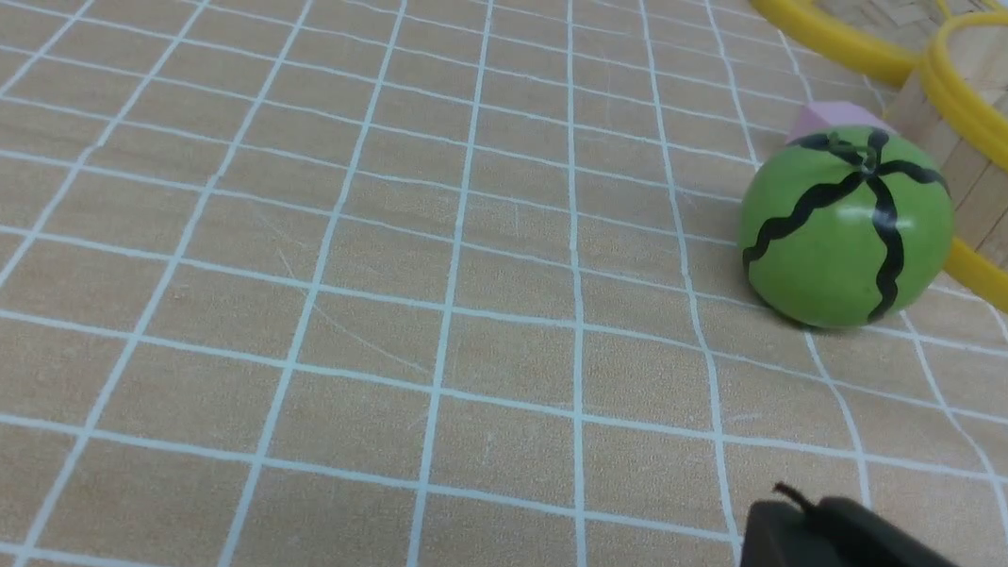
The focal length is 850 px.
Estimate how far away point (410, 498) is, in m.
0.242
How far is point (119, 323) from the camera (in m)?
0.265
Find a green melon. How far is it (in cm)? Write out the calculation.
Location: (846, 230)
Edges: (764, 165), (925, 289)
Size in pixels = √((925 - 764)² + (289 - 165)²) = 203 px
Physical size ≈ 7.2 cm
Depth = focal length · physical size / size in pixels = 850 · 7.2 / 203 = 30.1 cm
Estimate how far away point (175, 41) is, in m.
0.392
